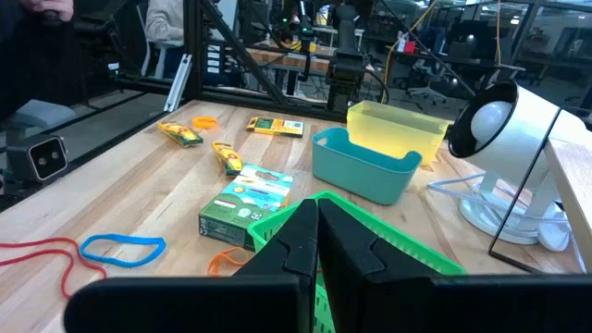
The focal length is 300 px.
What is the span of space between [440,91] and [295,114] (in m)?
3.399

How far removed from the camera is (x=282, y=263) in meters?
0.062

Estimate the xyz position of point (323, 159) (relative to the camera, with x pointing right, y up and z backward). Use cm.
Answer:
(4.4, 0.9, -45.0)

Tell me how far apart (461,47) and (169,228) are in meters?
4.005

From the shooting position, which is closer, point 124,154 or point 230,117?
point 124,154

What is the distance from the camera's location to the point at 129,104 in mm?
3374

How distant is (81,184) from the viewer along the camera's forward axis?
385 millimetres

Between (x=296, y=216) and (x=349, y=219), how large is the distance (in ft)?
0.050

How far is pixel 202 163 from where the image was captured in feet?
1.557

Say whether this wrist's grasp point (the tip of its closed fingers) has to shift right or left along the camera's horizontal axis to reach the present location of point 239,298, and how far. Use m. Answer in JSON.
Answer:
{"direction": "left", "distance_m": 0.017}

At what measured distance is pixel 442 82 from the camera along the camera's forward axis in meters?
3.532

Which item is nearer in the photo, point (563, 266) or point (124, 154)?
point (563, 266)

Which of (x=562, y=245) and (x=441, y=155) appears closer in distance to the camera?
(x=562, y=245)

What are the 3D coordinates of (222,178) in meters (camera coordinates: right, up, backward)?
(-0.105, -0.018, -0.441)

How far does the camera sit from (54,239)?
296 mm

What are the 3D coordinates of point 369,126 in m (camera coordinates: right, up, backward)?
(0.148, 0.077, -0.592)

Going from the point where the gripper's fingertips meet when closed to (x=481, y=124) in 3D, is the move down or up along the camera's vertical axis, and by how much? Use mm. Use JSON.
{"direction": "up", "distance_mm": 71}

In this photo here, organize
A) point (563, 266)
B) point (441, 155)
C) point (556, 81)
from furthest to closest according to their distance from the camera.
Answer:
point (556, 81) → point (441, 155) → point (563, 266)

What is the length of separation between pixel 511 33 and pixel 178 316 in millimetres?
4693

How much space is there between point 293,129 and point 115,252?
0.418 m

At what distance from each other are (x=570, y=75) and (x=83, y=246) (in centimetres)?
470.5

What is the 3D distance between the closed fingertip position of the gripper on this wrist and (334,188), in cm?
34.6

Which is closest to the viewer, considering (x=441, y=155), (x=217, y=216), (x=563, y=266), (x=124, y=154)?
(x=217, y=216)

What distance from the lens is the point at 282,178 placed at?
1.320 ft

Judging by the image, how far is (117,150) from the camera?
47.8 centimetres

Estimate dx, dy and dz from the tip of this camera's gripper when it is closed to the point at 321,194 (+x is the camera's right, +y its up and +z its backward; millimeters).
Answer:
(19, -13, -220)

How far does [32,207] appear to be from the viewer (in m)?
0.334
